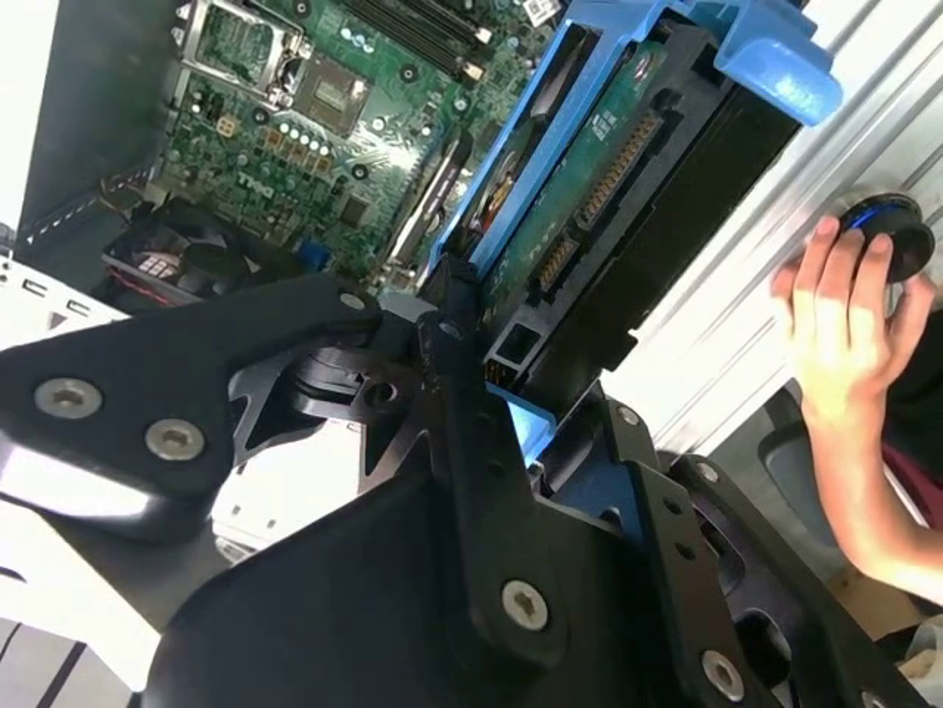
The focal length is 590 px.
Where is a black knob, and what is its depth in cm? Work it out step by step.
Pixel: (892, 214)
Edges: (863, 200), (925, 266)
Apparent size = √((925 - 863)² + (266 - 200)²) = 91 px
Actual size ≈ 6.2 cm
Distance = focal length × actual size / apparent size = 590 × 6.2 / 91 = 40.2 cm
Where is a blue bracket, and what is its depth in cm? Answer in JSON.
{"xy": [768, 52], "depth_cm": 8.6}
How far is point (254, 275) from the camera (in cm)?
35.7
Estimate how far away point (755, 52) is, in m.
0.086
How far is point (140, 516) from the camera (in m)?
0.062
